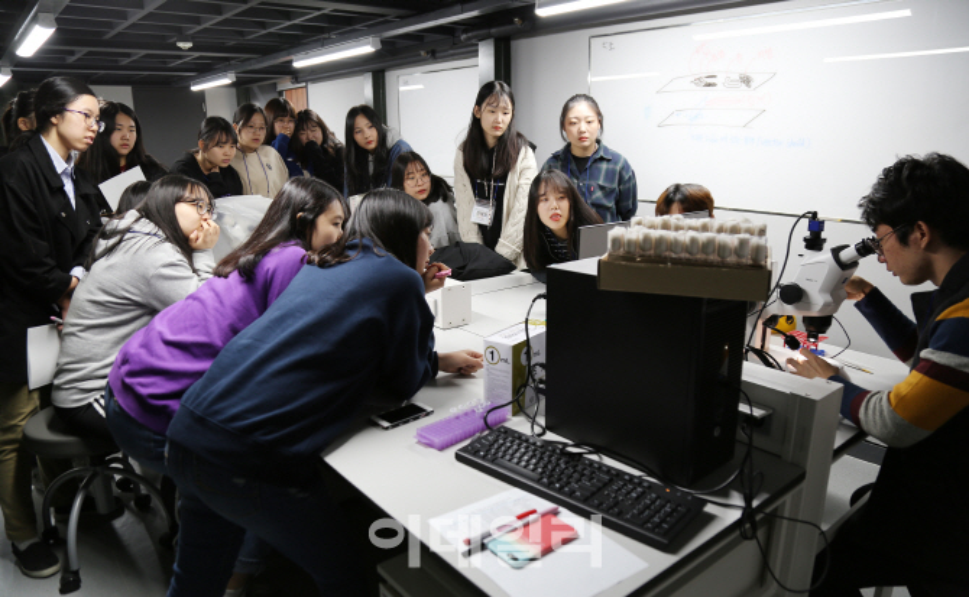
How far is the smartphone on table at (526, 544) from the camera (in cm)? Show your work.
Edges: (498, 557), (567, 523)
Physical span ≈ 13.2 cm
Span in the image = √((567 - 498)² + (557 - 523)²) = 77 px
Focal length ≈ 610 px
Distance = focal length · physical span / span in the image = 610 · 13.2 / 77 = 104.6 cm
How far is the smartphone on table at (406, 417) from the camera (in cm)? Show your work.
Edges: (377, 424), (427, 406)
Physical span ≈ 13.5 cm
Span in the image = √((427 - 377)² + (424 - 406)²) = 53 px
Distance = focal length · physical span / span in the image = 610 · 13.5 / 53 = 155.4 cm
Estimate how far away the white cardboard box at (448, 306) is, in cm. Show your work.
Edges: (448, 278), (448, 328)
Physical span ≈ 19.2 cm
Span in the image = 328 - 278 = 50 px
Distance = focal length · physical span / span in the image = 610 · 19.2 / 50 = 234.2 cm
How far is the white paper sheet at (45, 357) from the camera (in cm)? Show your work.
Edges: (43, 325), (43, 386)
Physical span ≈ 19.6 cm
Span in the image = 386 - 325 = 61 px
Distance = focal length · physical span / span in the image = 610 · 19.6 / 61 = 196.0 cm
